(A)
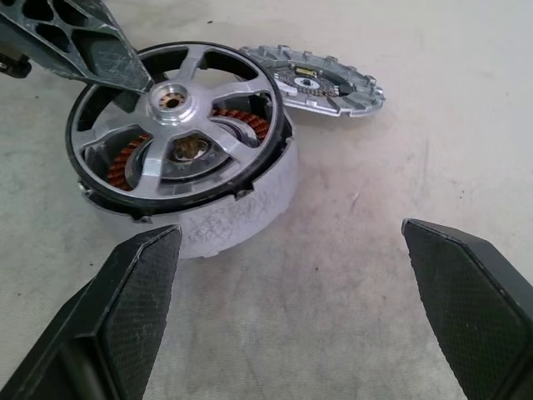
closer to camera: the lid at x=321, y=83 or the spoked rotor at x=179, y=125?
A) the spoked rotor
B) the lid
A)
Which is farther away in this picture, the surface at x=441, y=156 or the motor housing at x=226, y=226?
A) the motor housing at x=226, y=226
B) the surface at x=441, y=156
B)
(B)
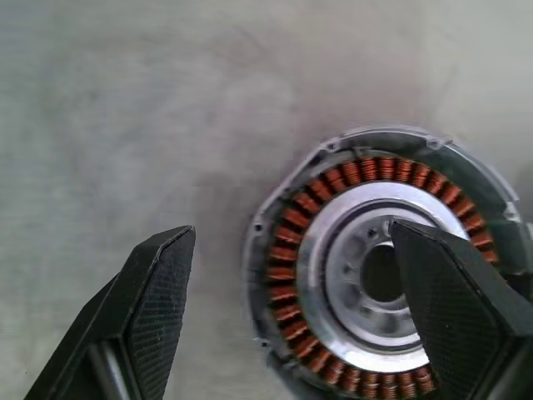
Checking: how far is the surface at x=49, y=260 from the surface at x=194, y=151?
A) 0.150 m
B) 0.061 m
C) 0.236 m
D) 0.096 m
B)
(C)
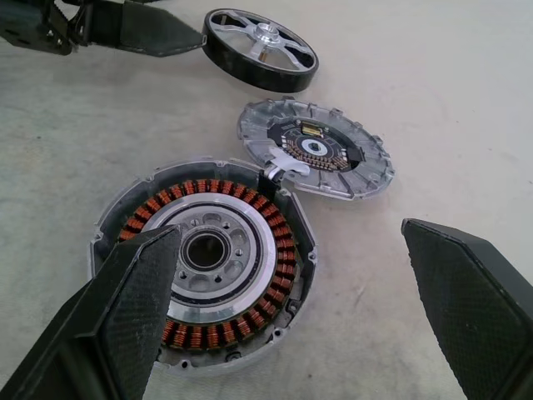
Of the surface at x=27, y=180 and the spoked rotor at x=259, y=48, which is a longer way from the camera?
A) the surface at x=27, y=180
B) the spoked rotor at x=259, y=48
B)
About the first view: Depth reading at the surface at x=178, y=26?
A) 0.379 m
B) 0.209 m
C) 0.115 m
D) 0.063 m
B)
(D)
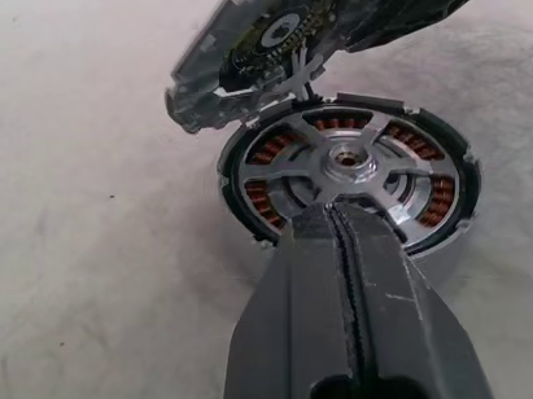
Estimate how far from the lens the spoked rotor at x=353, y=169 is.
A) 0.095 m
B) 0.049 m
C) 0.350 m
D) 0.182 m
D)
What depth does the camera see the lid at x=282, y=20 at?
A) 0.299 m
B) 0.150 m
B)
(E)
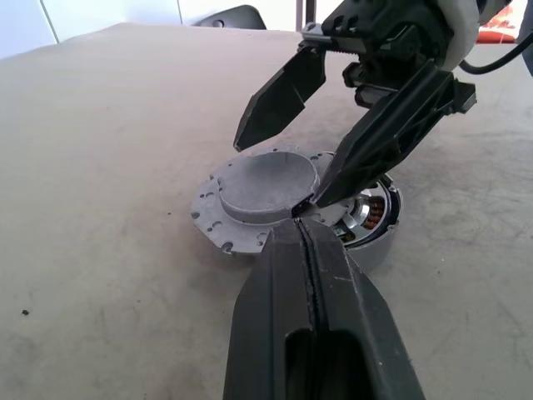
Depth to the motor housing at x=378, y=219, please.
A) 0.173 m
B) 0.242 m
A)
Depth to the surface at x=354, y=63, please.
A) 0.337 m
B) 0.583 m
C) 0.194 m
C)
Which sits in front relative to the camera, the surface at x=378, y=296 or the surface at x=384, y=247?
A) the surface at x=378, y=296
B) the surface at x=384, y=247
A)
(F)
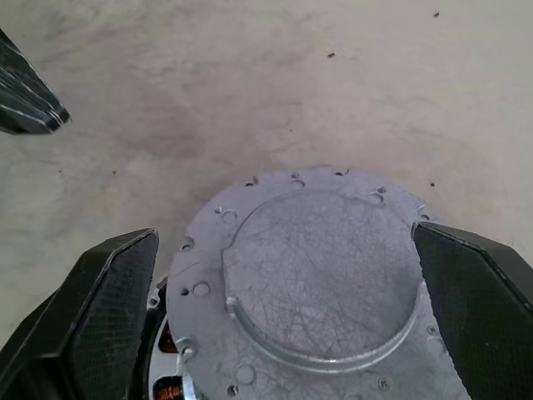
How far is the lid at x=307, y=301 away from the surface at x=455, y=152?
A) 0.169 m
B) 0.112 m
B)
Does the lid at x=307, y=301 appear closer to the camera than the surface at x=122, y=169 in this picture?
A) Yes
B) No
A)
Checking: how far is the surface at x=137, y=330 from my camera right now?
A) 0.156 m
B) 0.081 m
B)
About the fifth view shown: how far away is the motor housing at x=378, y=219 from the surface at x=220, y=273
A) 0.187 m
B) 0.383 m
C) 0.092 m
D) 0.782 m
C)
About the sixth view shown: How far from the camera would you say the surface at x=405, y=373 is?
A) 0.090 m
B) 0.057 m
A)
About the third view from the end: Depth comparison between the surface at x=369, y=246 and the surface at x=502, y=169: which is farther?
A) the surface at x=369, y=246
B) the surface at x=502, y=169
B)
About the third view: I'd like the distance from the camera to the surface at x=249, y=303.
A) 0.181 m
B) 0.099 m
B)
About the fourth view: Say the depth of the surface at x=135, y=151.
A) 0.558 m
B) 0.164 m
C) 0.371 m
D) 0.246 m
D)
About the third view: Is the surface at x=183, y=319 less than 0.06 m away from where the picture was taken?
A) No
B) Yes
A)
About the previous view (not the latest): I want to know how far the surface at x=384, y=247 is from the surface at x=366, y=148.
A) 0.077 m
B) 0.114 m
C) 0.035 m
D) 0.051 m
A)
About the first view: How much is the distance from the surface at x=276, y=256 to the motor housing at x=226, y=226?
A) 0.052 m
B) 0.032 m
B)
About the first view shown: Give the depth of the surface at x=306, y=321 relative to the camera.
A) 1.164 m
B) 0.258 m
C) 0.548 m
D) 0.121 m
D)
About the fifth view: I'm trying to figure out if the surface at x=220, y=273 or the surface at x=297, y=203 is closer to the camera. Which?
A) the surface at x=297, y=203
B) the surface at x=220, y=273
A)
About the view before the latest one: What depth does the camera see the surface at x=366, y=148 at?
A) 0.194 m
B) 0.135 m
B)
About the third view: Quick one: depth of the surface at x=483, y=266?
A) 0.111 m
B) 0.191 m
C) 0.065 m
C)
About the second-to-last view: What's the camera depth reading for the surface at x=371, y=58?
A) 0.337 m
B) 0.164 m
B)
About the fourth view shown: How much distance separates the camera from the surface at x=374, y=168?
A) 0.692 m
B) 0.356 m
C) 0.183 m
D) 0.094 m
C)
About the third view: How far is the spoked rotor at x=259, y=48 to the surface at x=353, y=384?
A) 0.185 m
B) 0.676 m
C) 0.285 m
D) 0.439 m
A)
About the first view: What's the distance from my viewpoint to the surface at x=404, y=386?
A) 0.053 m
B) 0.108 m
B)
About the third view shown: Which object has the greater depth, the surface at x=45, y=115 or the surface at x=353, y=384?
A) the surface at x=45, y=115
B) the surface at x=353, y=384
A)
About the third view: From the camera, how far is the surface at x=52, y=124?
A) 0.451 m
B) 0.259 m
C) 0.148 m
C)
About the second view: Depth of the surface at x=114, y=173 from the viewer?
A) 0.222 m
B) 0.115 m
B)
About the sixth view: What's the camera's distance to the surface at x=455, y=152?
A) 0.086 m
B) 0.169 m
B)
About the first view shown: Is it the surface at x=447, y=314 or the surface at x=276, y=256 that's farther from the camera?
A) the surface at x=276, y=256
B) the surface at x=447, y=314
A)
